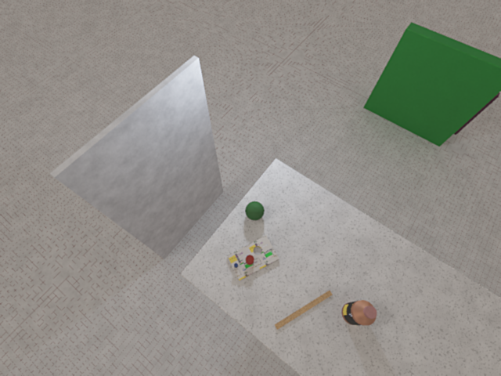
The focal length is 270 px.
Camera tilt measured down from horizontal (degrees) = 64
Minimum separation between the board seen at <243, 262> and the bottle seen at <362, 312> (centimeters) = 24
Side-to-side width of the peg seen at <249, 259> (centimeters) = 3
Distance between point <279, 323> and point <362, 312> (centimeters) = 24
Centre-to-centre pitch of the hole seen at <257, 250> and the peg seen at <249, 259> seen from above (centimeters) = 4
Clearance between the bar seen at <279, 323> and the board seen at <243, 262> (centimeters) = 16
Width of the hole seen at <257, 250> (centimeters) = 3
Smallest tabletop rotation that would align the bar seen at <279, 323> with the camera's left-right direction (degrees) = 29
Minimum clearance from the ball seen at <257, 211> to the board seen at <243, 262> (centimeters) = 6
